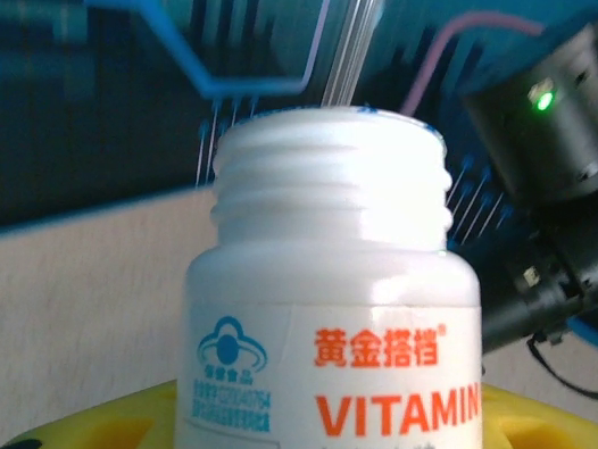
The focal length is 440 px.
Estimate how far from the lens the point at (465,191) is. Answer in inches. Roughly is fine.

28 in

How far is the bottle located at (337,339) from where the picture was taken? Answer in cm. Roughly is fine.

5 cm

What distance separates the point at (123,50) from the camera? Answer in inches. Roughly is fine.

21 in

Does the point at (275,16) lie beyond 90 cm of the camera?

nope

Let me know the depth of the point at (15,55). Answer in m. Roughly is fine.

0.45 m

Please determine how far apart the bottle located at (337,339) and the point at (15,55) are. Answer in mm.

525 mm

